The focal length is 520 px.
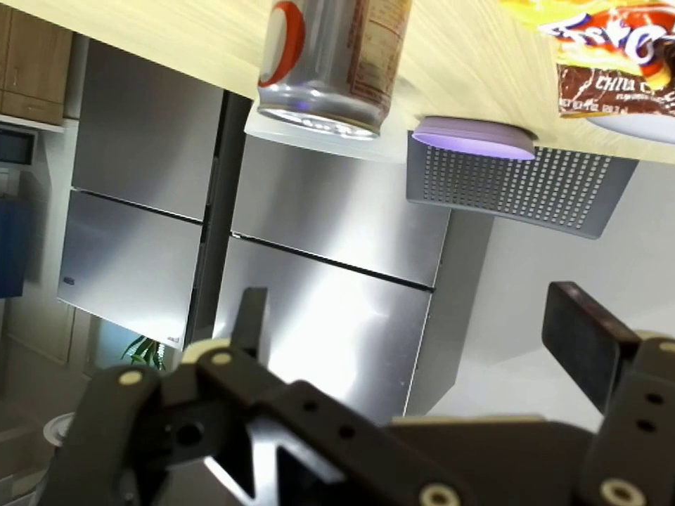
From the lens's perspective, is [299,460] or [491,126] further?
[491,126]

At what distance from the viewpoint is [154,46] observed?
0.604m

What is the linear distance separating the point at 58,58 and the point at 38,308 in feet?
6.968

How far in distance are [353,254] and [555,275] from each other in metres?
1.013

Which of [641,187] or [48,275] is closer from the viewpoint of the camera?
[641,187]

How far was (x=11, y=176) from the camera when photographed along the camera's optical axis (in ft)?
14.369

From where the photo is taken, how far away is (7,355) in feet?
15.033

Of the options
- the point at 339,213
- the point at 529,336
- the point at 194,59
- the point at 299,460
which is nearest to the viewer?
the point at 299,460

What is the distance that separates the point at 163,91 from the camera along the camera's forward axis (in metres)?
2.017

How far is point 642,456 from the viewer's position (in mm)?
81

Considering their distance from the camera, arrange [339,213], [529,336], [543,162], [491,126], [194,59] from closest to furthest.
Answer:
[194,59] → [491,126] → [543,162] → [339,213] → [529,336]

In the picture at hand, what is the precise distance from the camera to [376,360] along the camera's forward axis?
1846 millimetres

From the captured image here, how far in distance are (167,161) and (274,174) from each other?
449mm

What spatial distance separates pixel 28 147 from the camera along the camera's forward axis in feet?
13.550

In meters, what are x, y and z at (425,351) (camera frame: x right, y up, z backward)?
(0.308, -0.350, -1.848)

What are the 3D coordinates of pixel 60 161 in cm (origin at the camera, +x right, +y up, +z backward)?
(-219.7, 72.4, -398.1)

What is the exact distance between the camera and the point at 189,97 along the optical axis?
77.13 inches

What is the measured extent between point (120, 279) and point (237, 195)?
0.697 metres

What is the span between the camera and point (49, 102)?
3.576m

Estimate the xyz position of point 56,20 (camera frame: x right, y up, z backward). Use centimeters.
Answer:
(-32.3, 26.8, -57.7)

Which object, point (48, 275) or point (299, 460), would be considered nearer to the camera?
point (299, 460)

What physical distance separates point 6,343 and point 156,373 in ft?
18.003

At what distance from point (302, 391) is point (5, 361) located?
18.143 feet
